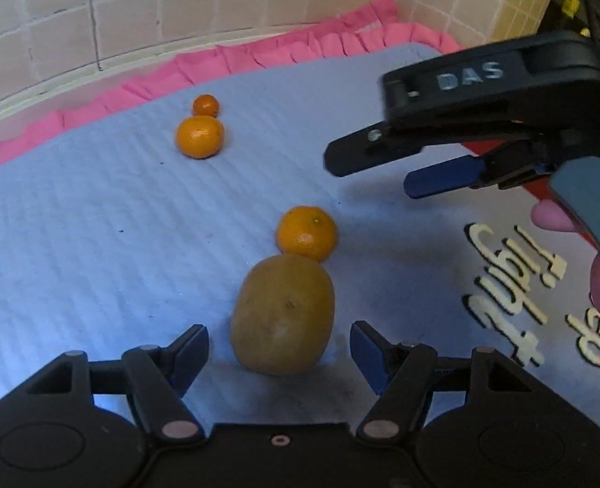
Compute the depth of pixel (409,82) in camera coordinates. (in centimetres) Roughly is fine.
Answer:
10 cm
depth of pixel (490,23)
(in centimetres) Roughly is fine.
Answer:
40 cm
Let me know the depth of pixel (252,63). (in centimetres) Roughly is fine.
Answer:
39 cm
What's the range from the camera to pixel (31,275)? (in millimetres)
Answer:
179 mm
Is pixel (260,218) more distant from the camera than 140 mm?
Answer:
yes
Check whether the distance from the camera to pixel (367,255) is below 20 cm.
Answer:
no
